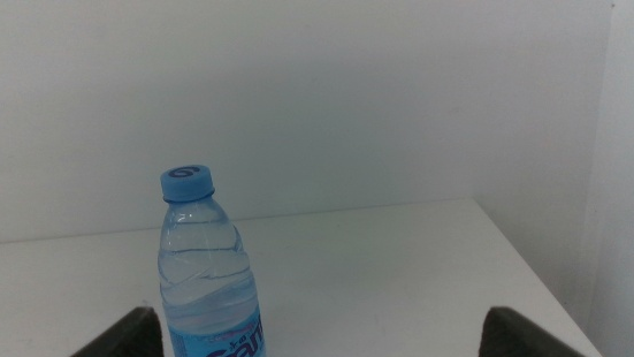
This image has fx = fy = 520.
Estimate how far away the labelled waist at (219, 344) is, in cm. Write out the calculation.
Physical size ≈ 6.2 cm
Edge pixels: (176, 356), (262, 333)
Size in pixels = √((262 - 176)² + (356 - 333)²) = 89 px
Depth = focal length · physical size / size in pixels = 520 · 6.2 / 89 = 36.2 cm
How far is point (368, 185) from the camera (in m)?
0.651
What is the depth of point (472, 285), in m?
0.476
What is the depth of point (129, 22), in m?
0.570
